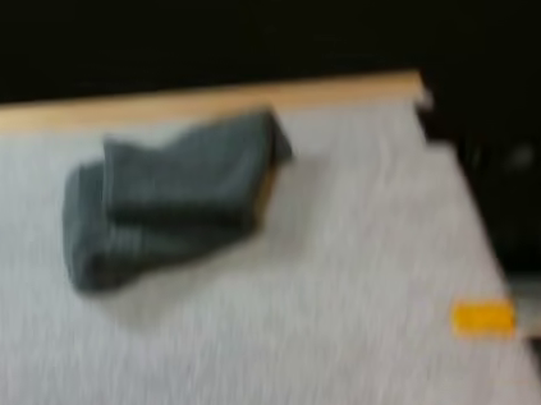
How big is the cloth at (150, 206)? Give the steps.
True span ≈ 14.6 cm
Edge pixels: (62, 223), (261, 185)
Span in the image = √((261 − 62)² + (223 − 185)²) = 203 px
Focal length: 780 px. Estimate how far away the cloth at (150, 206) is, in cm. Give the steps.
Distance = focal length × true span / span in the image = 780 × 14.6 / 203 = 56.1 cm
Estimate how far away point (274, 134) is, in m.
0.607
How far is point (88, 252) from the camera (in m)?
0.525
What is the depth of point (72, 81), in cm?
104.5
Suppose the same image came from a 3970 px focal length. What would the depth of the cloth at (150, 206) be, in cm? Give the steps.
Distance = focal length × true span / span in the image = 3970 × 14.6 / 203 = 285.5 cm
